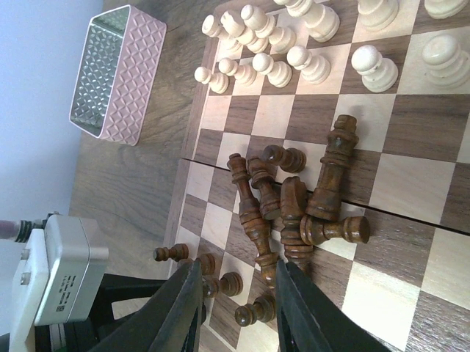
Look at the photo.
<question>How far does the TCP still need to travel forward to reach the level of the dark brown pawn at pixel (291, 159) in metres?</question>
<answer>0.084 m</answer>
<question>How far apart are the jaw tips and the tall dark brown wooden chessman at pixel (257, 227) in metres?</question>
<answer>0.081 m</answer>
<question>Which way is the dark brown pawn at pixel (291, 159), left or right of the gripper jaws?</question>
<answer>right</answer>
<question>Please tell me how far I should go up or down in the gripper's frame to center on the dark brown pawn at pixel (291, 159). Measure in metres.</question>
<answer>0.010 m up</answer>
